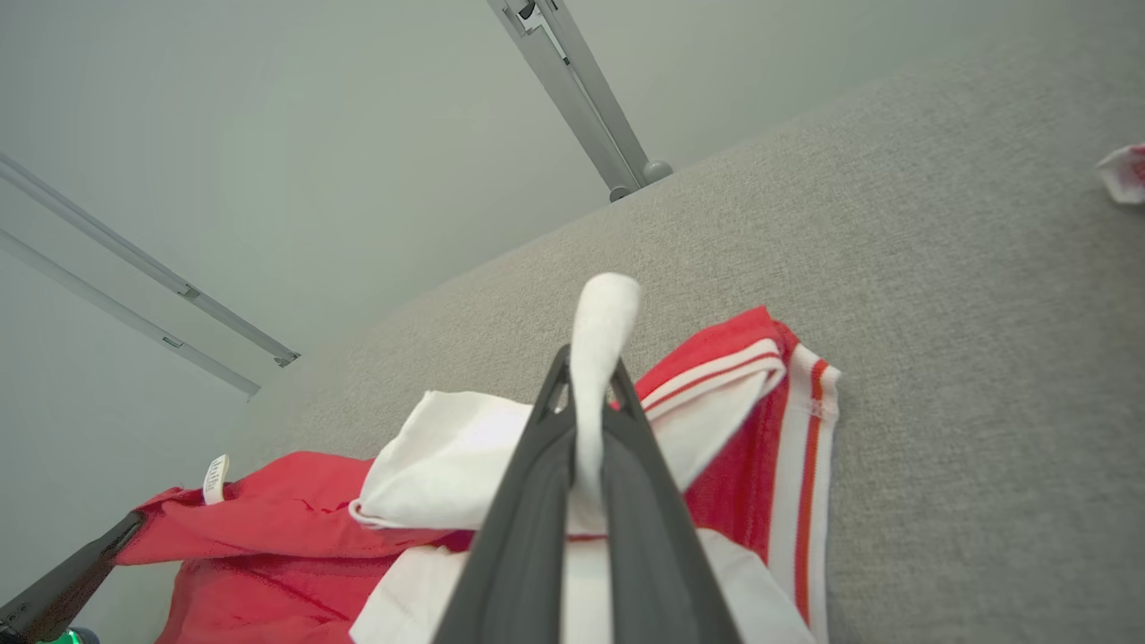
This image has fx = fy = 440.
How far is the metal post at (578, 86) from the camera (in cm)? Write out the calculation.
Real size ≈ 7.1 cm
Opposite edges: (554, 102), (601, 73)
Size in the image = sqrt((601 - 554)^2 + (102 - 73)^2) = 55 px
Depth = focal length * real size / size in the image = 440 * 7.1 / 55 = 56.8 cm
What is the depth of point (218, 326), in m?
1.10
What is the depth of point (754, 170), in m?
0.28
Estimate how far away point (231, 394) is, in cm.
107.1
